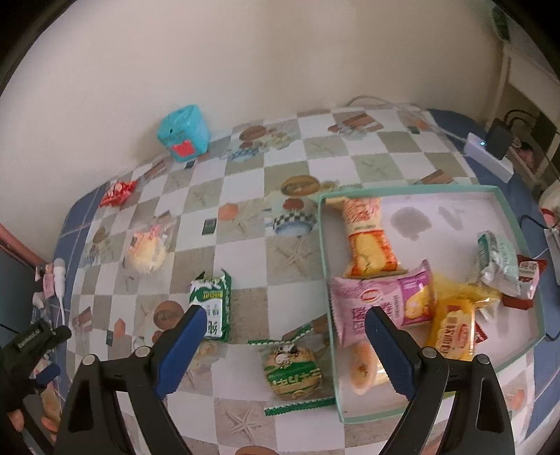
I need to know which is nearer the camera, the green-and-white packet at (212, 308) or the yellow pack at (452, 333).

the yellow pack

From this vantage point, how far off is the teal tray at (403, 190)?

about 225mm

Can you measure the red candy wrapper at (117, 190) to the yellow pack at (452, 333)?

about 549mm

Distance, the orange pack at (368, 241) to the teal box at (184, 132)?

about 338mm

